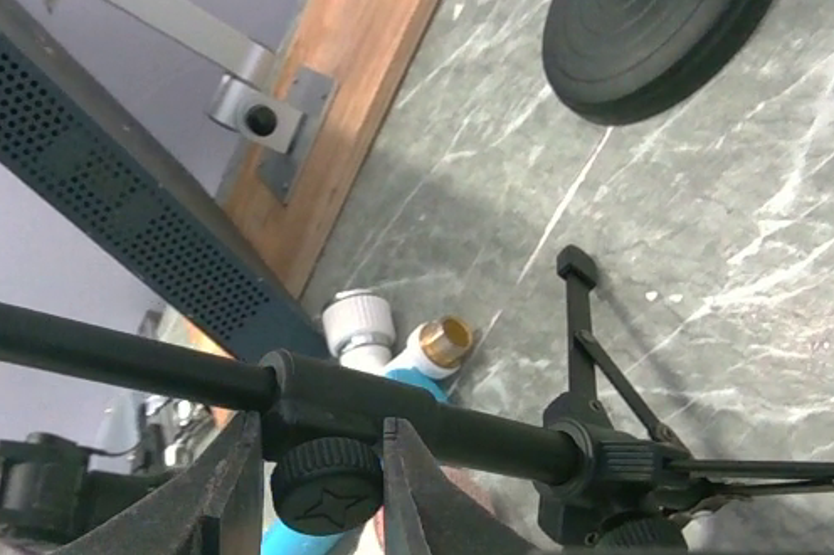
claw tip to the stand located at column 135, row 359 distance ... 42 millimeters
